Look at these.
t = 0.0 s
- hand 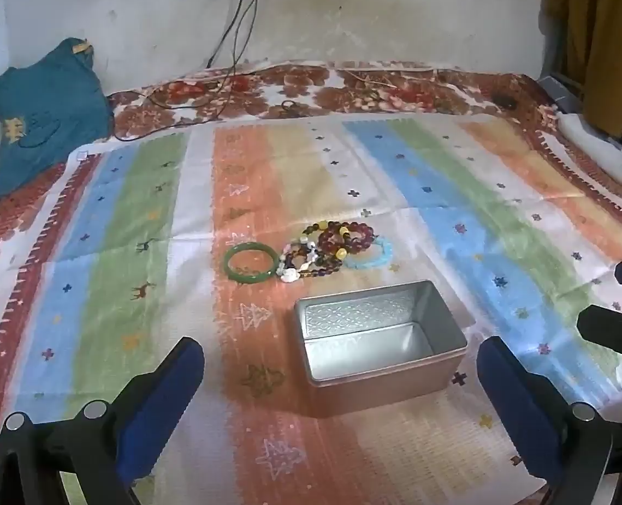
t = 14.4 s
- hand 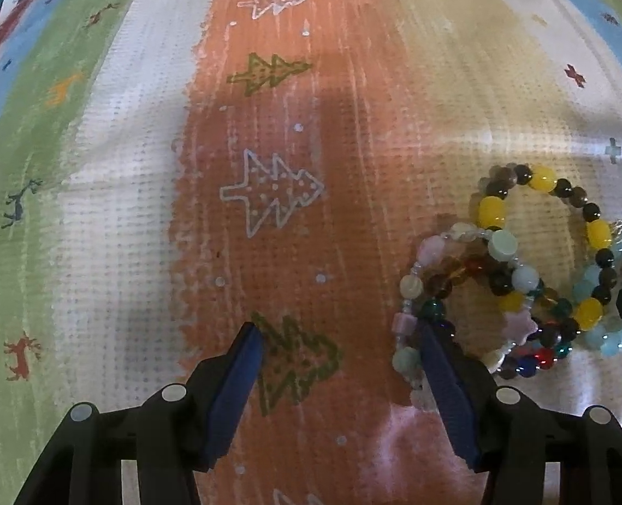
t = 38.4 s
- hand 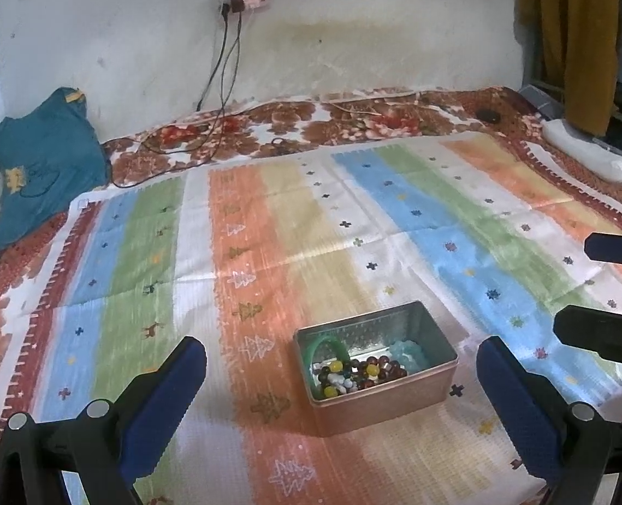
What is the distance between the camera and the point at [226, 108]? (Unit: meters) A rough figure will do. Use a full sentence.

From where the picture was taken, the point at [226, 108] is about 1.05 m away.

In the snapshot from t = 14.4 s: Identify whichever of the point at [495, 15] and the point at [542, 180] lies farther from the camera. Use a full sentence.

Comparing the point at [542, 180] and the point at [495, 15], the more distant object is the point at [495, 15].

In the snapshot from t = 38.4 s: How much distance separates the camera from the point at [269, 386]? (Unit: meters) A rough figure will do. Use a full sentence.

Measured from the camera, the point at [269, 386] is 0.34 m away.

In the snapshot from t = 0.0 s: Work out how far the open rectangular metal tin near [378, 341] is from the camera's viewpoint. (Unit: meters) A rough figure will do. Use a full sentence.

Measured from the camera, the open rectangular metal tin near [378, 341] is 0.34 m away.

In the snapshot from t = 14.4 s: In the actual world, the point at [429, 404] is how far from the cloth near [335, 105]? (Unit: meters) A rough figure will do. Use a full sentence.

From the point at [429, 404] to the cloth near [335, 105] it is 0.13 m.

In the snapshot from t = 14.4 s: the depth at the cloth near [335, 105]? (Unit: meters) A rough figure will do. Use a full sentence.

In camera coordinates, the cloth near [335, 105] has a depth of 0.14 m.

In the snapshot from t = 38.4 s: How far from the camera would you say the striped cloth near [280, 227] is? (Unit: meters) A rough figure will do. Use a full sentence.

The camera depth at the striped cloth near [280, 227] is 0.59 m.

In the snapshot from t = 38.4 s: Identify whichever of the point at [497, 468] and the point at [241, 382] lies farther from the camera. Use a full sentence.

As for the point at [497, 468] and the point at [241, 382], the farther away is the point at [241, 382].

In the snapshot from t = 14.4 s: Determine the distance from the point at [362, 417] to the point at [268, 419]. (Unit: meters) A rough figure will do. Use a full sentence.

The distance separating the point at [362, 417] and the point at [268, 419] is roughly 0.03 m.

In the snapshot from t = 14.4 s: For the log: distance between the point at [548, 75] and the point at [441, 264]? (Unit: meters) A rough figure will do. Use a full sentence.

The distance from the point at [548, 75] to the point at [441, 264] is 0.15 m.

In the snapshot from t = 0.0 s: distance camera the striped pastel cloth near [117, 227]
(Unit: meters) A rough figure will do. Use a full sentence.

The striped pastel cloth near [117, 227] is at a depth of 0.49 m.

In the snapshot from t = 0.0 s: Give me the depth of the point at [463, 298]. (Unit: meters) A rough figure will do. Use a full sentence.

The distance from the camera to the point at [463, 298] comes out to 0.38 m.

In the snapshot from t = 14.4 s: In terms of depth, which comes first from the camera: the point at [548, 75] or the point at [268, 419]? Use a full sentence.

Between the point at [548, 75] and the point at [268, 419], the one closer to the camera is the point at [268, 419].

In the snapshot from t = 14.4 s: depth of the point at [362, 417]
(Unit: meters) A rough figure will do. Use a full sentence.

The distance from the camera to the point at [362, 417] comes out to 0.11 m.

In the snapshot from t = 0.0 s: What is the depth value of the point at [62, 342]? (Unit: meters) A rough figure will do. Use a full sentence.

From where the picture was taken, the point at [62, 342] is about 0.32 m away.

